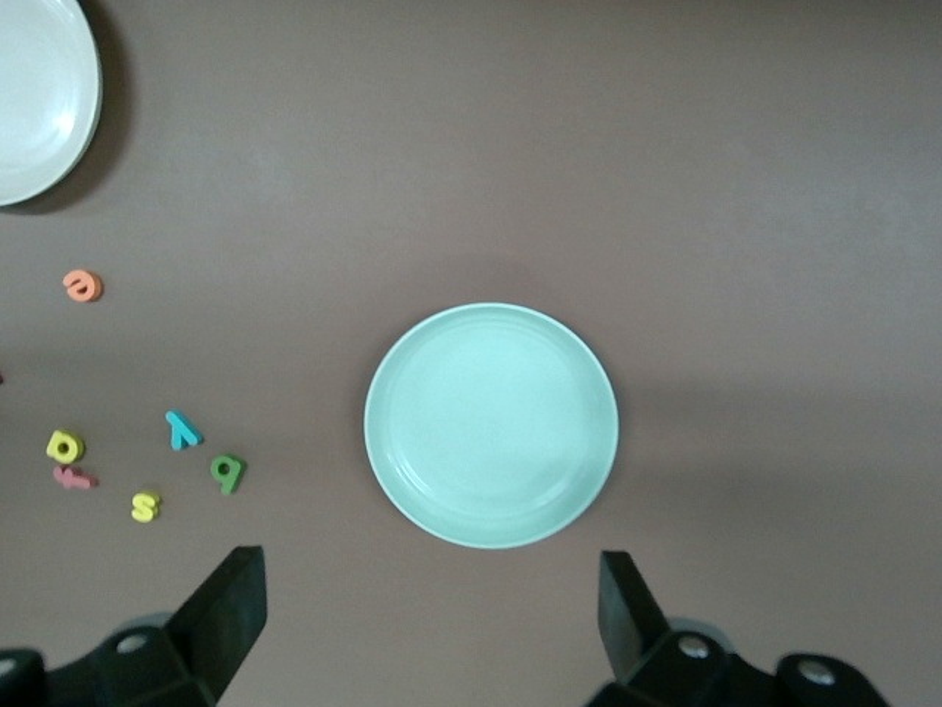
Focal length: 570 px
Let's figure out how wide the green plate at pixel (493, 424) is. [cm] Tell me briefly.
In reality, the green plate at pixel (493, 424) is 20.0 centimeters wide.
